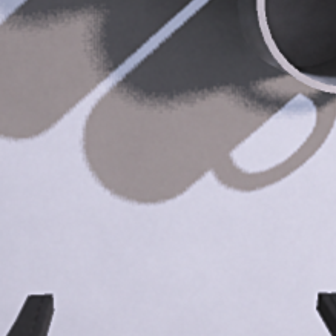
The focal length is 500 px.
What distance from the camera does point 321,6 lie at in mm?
305

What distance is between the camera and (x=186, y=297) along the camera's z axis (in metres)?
0.367

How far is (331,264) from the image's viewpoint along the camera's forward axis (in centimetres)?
35.4

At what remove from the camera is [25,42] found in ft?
1.061

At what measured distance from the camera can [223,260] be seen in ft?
1.173

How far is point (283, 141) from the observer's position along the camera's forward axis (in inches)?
13.08

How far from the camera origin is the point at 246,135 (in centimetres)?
33.2

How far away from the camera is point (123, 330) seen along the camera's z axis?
1.241ft
